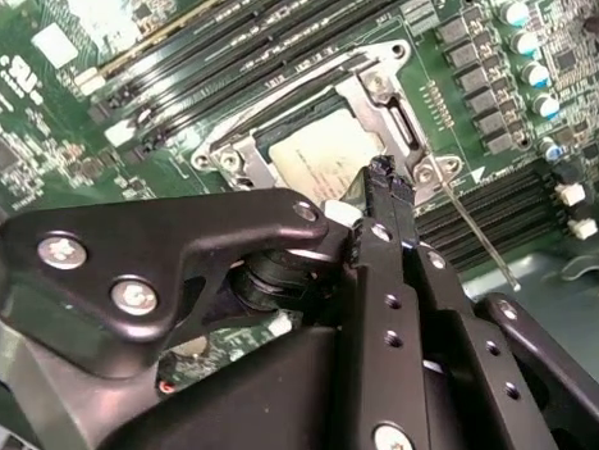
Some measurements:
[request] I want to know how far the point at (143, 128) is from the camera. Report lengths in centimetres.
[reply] 20.7 cm.
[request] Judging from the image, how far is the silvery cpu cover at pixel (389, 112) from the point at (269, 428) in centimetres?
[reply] About 15.9 cm apart.
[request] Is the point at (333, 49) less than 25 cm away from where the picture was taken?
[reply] yep
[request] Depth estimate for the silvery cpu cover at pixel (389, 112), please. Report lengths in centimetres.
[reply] I'd say 20.3 cm.
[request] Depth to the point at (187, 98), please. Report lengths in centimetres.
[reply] Close to 20.7 cm.
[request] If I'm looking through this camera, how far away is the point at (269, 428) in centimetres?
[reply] Looks like 6.7 cm.
